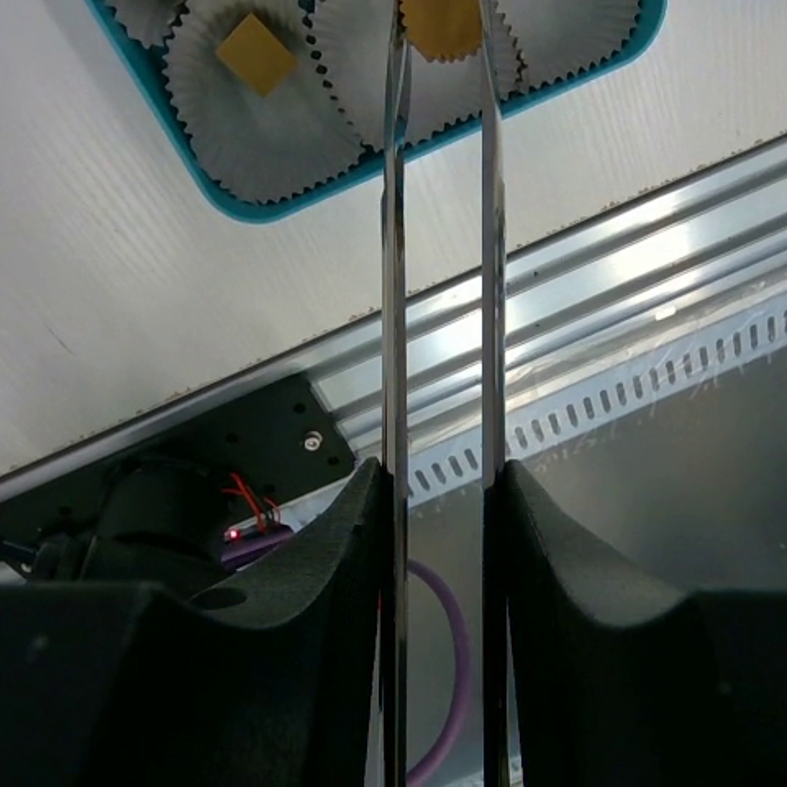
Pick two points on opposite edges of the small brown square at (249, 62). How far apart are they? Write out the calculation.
Actual size ≈ 2.1 cm
Edges: (236, 76), (275, 37)
Size in pixels = √((275 - 236)² + (76 - 37)²) = 55 px
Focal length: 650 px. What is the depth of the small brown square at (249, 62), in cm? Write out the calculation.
Distance from the camera = focal length × actual size / size in pixels = 650 × 2.1 / 55 = 24.8 cm
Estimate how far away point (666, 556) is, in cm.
48.7
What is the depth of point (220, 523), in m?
0.34
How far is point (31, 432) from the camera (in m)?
0.33
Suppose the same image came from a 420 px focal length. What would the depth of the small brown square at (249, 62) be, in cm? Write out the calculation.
Distance from the camera = focal length × actual size / size in pixels = 420 × 2.1 / 55 = 16.0 cm
